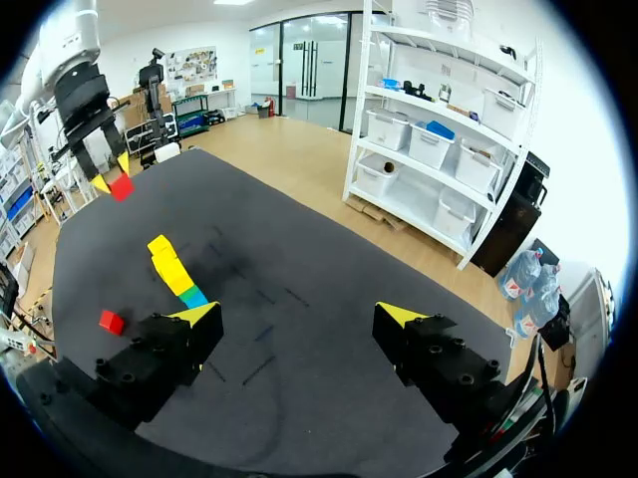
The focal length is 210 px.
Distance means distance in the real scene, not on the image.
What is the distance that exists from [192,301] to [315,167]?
1997mm

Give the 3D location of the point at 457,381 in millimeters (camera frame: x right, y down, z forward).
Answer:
(46, 46, 39)

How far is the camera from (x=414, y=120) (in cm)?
119.1

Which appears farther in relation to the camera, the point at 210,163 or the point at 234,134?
the point at 234,134

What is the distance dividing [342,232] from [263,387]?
0.308 metres

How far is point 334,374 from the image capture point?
0.221 metres

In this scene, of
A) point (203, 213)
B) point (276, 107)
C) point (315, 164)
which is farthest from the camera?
point (276, 107)

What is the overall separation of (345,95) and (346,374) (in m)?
3.277

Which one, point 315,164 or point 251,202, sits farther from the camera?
point 315,164

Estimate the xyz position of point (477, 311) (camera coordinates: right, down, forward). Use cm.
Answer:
(31.8, 14.7, 27.5)

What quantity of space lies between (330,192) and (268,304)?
61.18 inches

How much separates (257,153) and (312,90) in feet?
5.403

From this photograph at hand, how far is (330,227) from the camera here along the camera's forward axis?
1.384 feet

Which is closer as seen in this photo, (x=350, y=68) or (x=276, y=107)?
(x=350, y=68)

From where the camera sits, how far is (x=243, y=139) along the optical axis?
8.635 feet

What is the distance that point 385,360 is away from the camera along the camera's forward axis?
23.2cm

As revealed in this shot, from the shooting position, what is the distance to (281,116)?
11.627 ft

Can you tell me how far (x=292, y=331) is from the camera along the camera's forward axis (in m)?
0.266

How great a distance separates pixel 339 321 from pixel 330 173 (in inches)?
73.88

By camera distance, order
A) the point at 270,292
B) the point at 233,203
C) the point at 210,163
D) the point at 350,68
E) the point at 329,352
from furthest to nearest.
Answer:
the point at 350,68 > the point at 210,163 > the point at 233,203 > the point at 270,292 > the point at 329,352

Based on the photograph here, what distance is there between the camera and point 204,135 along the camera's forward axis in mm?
2827

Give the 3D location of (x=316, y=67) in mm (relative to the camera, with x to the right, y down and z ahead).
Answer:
(165, -2586, 2553)

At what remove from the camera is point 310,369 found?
226mm
